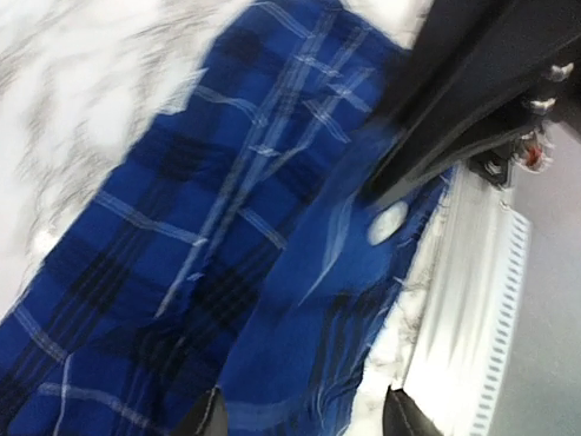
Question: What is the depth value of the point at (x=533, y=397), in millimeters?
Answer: ~380 mm

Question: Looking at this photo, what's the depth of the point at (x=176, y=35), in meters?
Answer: ~0.363 m

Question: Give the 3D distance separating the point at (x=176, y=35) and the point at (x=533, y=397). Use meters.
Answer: ~0.568 m

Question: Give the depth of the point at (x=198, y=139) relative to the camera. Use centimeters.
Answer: ~32.6 cm

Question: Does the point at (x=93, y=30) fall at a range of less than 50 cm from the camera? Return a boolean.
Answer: true

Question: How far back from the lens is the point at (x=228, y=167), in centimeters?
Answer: ~31.6 cm

